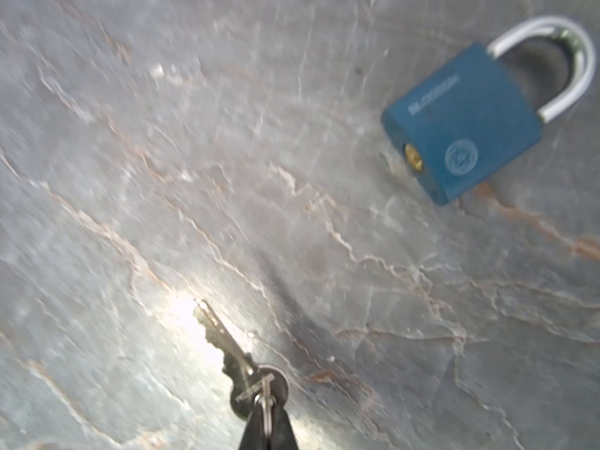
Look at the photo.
### Which one is more distant from the lens: the blue padlock or the key at pixel (221,339)?
The key

